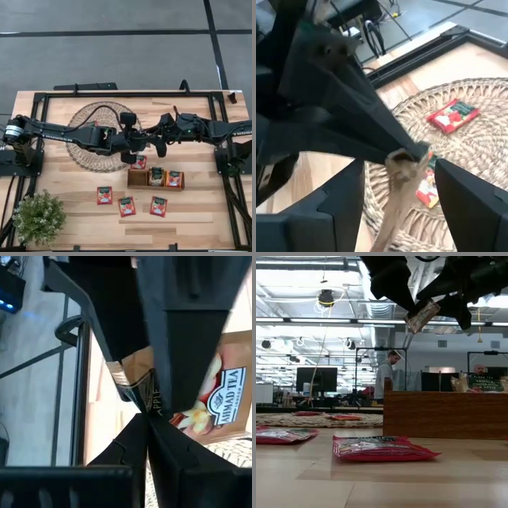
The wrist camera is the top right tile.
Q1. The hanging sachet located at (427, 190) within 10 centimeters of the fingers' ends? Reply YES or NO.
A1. NO.

